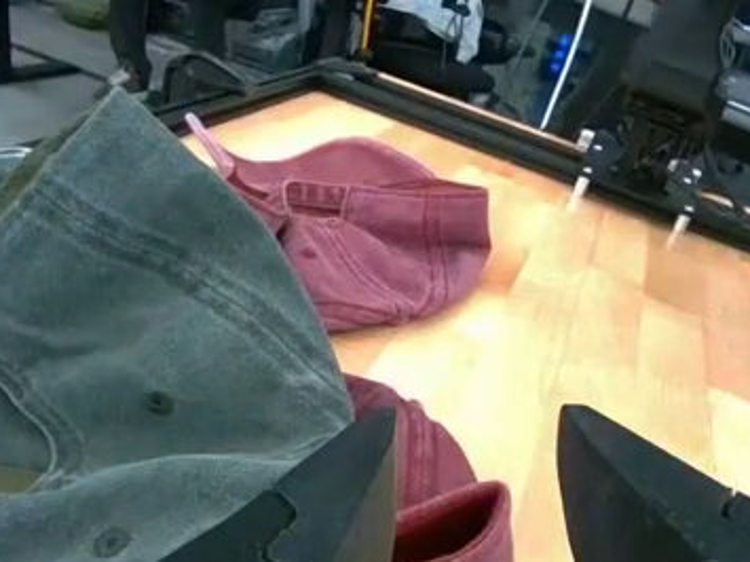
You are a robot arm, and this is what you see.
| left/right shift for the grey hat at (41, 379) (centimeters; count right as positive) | -12.7 |
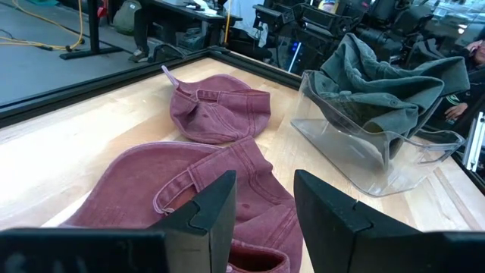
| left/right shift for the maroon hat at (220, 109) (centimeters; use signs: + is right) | -5.5 |
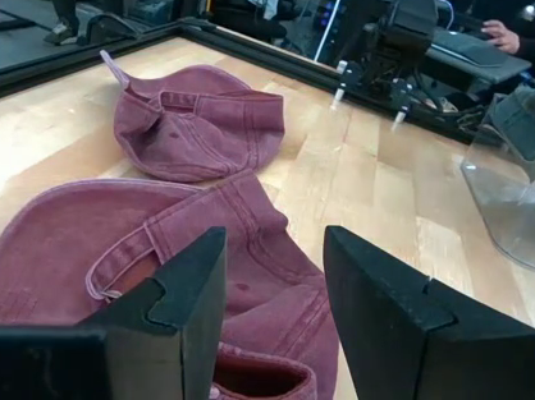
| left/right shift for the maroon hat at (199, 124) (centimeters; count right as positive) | -5.5 |
